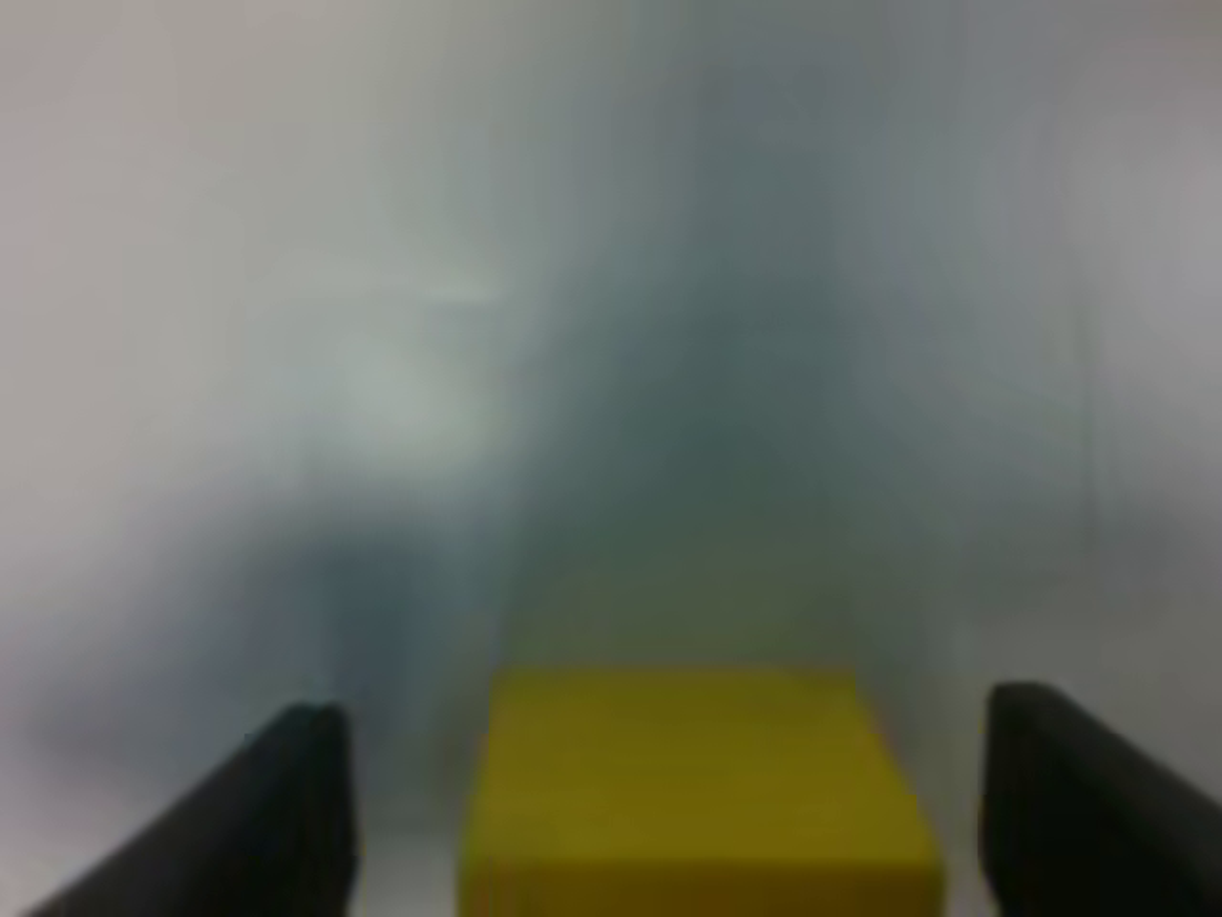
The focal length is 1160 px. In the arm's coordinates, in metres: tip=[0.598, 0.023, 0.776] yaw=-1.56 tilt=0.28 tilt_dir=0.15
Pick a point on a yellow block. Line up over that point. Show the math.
Yellow block: pixel (697, 793)
Spot straight below the gripper: (639, 749)
Error right in the picture ≈ 0.005 m
Error up in the picture ≈ 0.003 m
Picture right, in the arm's axes = (cos(yaw), sin(yaw)) = (cos(-1.56), sin(-1.56)) = (0.011, -1.000)
Picture up, in the arm's axes = (-sin(yaw), cos(yaw)) = (1.000, 0.011)
Move = error right * picture right + error up * picture up = 0.005 * (0.011, -1.000) + 0.003 * (1.000, 0.011) = (0.003, -0.005) m
Goal = tip + move = (0.598, 0.023) + (0.003, -0.005) = (0.601, 0.018) m
Length of the move = sqrt(0.003^2 + (-0.005)^2) = 0.006 m
Lined up before moving (within 0.02 m)? 0.006 < 0.02, so yes
